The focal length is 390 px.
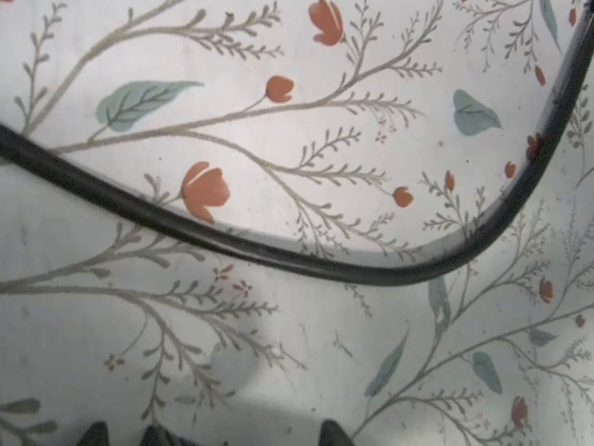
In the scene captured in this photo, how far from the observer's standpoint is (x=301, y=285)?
130 millimetres

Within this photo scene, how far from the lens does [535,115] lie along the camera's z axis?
217 mm

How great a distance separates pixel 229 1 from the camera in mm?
120

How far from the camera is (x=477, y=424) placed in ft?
0.58

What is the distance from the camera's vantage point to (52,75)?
8.8cm

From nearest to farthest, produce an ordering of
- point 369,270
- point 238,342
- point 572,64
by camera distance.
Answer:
point 238,342
point 369,270
point 572,64

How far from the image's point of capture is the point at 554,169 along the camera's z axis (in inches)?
8.78

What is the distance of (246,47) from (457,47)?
104 mm

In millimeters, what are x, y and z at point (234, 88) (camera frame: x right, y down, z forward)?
(-20, -39, 119)

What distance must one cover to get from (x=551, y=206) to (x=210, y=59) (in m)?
0.18

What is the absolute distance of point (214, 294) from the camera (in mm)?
111

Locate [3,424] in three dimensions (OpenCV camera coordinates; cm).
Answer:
(-6.6, 4.3, 7.8)

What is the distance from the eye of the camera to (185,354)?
10.5 cm

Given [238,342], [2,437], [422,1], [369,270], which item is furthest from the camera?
[422,1]

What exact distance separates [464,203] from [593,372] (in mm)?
118

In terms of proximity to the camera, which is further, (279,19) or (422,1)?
(422,1)

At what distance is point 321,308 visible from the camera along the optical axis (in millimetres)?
134

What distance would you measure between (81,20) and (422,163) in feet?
0.43

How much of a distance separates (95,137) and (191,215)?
0.03m

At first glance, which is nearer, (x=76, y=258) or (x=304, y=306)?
(x=76, y=258)

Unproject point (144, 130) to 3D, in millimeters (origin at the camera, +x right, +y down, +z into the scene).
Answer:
(-42, -24, 101)

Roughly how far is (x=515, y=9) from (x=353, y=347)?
17.4cm

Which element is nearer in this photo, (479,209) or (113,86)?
(113,86)
